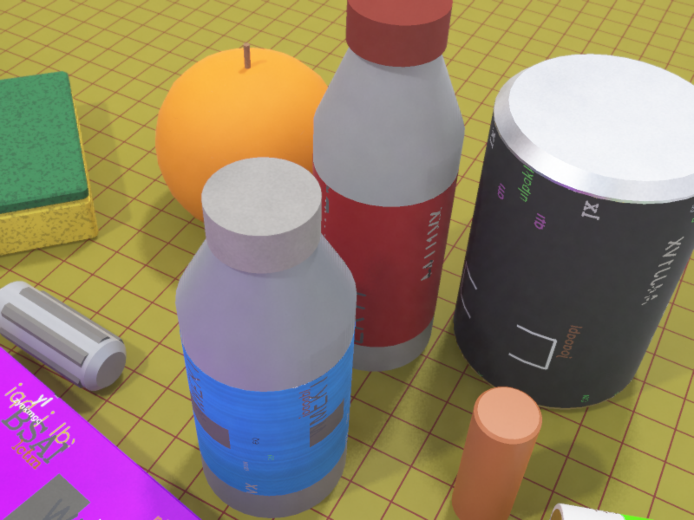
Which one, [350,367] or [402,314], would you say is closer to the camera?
[350,367]

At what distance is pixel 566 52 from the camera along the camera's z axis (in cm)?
49.0

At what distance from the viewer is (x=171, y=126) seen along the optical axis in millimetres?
331

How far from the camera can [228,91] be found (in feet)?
1.062

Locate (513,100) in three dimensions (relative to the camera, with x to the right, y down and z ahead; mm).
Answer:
(52, -50, 261)

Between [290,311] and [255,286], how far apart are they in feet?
0.037

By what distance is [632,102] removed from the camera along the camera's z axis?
262 mm

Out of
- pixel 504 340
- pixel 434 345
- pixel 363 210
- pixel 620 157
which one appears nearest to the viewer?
pixel 620 157

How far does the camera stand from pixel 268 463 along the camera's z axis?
0.253 m

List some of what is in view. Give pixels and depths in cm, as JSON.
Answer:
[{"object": "bottle", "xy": [268, 341], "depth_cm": 21.7}, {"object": "can", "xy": [577, 227], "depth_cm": 24.6}]

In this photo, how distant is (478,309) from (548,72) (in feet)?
0.281

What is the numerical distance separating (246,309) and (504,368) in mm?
124

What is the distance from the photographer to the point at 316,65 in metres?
0.470

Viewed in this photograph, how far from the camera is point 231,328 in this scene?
0.216m

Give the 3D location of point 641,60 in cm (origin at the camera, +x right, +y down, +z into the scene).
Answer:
(17.1, -11.6, 48.6)

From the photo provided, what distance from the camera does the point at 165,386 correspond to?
31.4 centimetres

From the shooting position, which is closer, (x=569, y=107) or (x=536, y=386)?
(x=569, y=107)

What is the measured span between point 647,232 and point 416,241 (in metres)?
0.072
